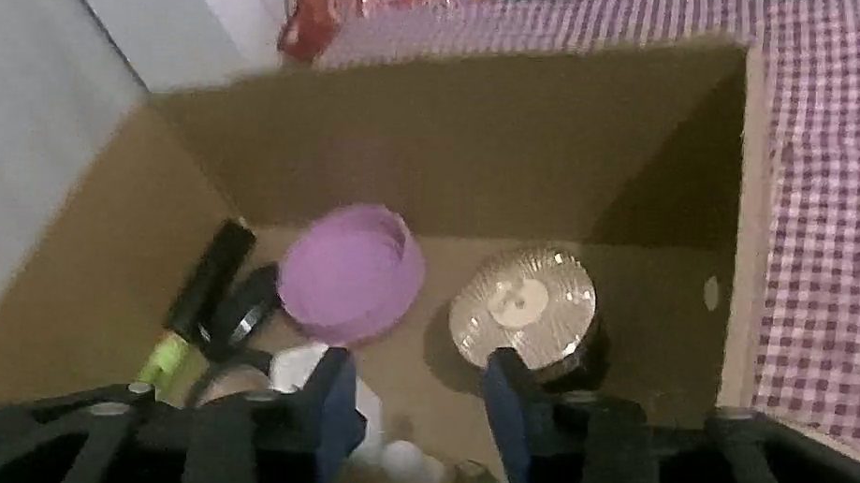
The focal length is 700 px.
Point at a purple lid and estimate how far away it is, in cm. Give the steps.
Position in the image: (353, 275)
Edges: (294, 319), (410, 232)
Apparent span = √((410 − 294)² + (319 − 232)²) = 145 px
Real span ≈ 7.5 cm
Distance = focal length × real span ÷ apparent span = 700 × 7.5 ÷ 145 = 36.2 cm
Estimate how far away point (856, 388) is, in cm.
22.5
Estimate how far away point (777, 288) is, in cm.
26.9
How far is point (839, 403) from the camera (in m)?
0.23
